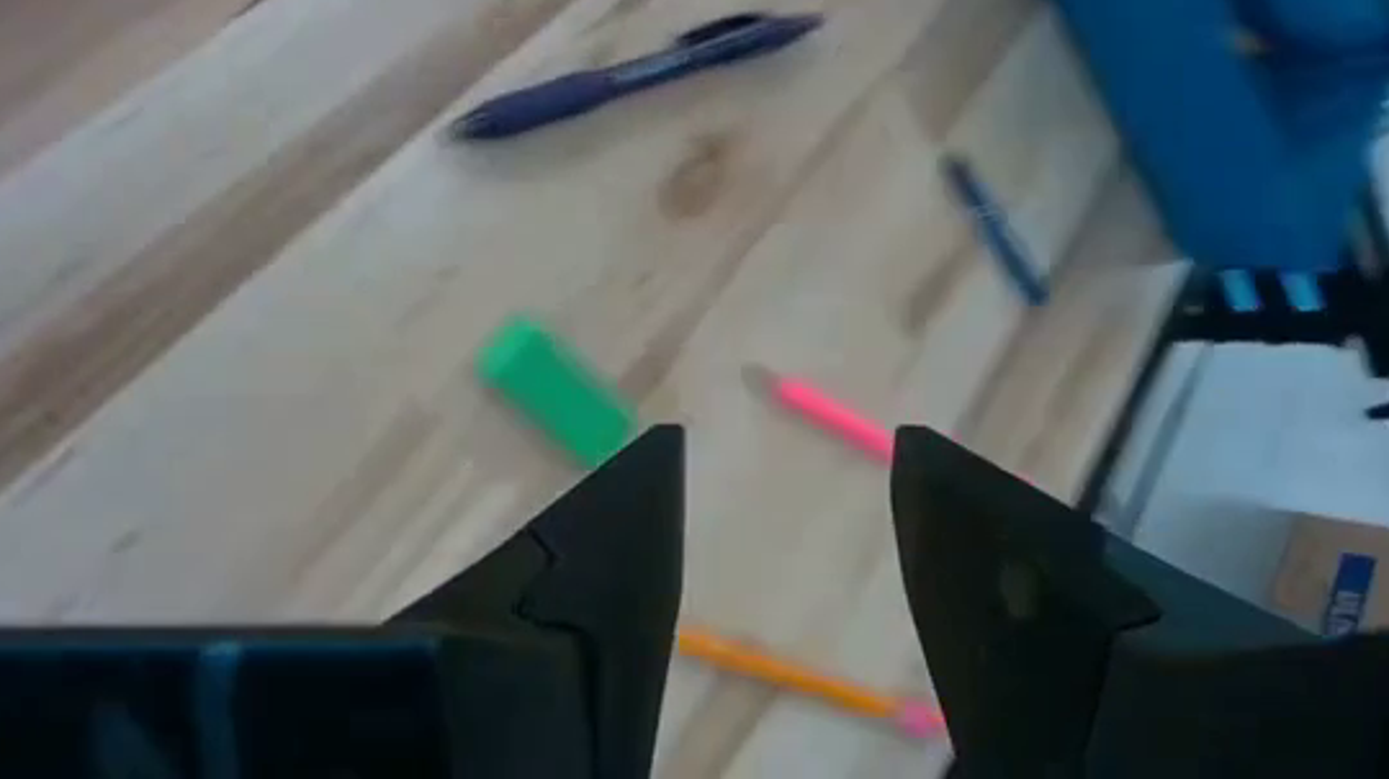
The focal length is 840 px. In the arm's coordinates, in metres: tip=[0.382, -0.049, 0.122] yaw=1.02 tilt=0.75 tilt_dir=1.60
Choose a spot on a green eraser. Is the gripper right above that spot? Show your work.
Green eraser: at (554, 392)
Spot straight below the gripper: (445, 411)
Gap right in the picture ≈ 0.029 m
Gap up in the picture ≈ 0.005 m
Picture right, in the arm's axes = (cos(yaw), sin(yaw)) = (cos(1.02), sin(1.02)) = (0.523, 0.852)
Picture up, in the arm's axes = (-sin(yaw), cos(yaw)) = (-0.852, 0.523)
Move = gap right * picture right + gap up * picture up = 0.029 * (0.523, 0.852) + 0.005 * (-0.852, 0.523) = (0.011, 0.027) m
Goal = tip + move = (0.382, -0.049) + (0.011, 0.027) = (0.393, -0.022) m
Distance to move = sqrt(0.011^2 + 0.027^2) = 0.029 m
Lined up (within 0.02 m)? 0.029 >= 0.02, so no
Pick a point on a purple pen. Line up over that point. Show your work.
Purple pen: at (631, 75)
Spot straight below the gripper: (445, 411)
Gap right in the picture ≈ 0.052 m
Gap up in the picture ≈ 0.097 m
Picture right, in the arm's axes = (cos(yaw), sin(yaw)) = (cos(1.02), sin(1.02)) = (0.523, 0.852)
Picture up, in the arm's axes = (-sin(yaw), cos(yaw)) = (-0.852, 0.523)
Move = gap right * picture right + gap up * picture up = 0.052 * (0.523, 0.852) + 0.097 * (-0.852, 0.523) = (-0.055, 0.095) m
Goal = tip + move = (0.382, -0.049) + (-0.055, 0.095) = (0.327, 0.046) m
Distance to move = sqrt((-0.055)^2 + 0.095^2) = 0.110 m
Lined up to begin with (within 0.02 m)? 0.110 >= 0.02, so no
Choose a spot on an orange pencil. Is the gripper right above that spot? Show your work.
Orange pencil: at (798, 677)
Spot straight below the gripper: (445, 411)
Gap right in the picture ≈ 0.124 m
Gap up in the picture ≈ -0.099 m
Picture right, in the arm's axes = (cos(yaw), sin(yaw)) = (cos(1.02), sin(1.02)) = (0.523, 0.852)
Picture up, in the arm's axes = (-sin(yaw), cos(yaw)) = (-0.852, 0.523)
Move = gap right * picture right + gap up * picture up = 0.124 * (0.523, 0.852) + (-0.099) * (-0.852, 0.523) = (0.149, 0.054) m
Goal = tip + move = (0.382, -0.049) + (0.149, 0.054) = (0.531, 0.005) m
Distance to move = sqrt(0.149^2 + 0.054^2) = 0.158 m
Lined up (within 0.02 m)? 0.158 >= 0.02, so no
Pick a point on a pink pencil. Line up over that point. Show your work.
Pink pencil: at (824, 412)
Spot straight below the gripper: (445, 411)
Gap right in the picture ≈ 0.134 m
Gap up in the picture ≈ -0.007 m
Picture right, in the arm's axes = (cos(yaw), sin(yaw)) = (cos(1.02), sin(1.02)) = (0.523, 0.852)
Picture up, in the arm's axes = (-sin(yaw), cos(yaw)) = (-0.852, 0.523)
Move = gap right * picture right + gap up * picture up = 0.134 * (0.523, 0.852) + (-0.007) * (-0.852, 0.523) = (0.076, 0.111) m
Goal = tip + move = (0.382, -0.049) + (0.076, 0.111) = (0.458, 0.062) m
Distance to move = sqrt(0.076^2 + 0.111^2) = 0.135 m
Lined up to begin with (within 0.02 m)? 0.135 >= 0.02, so no
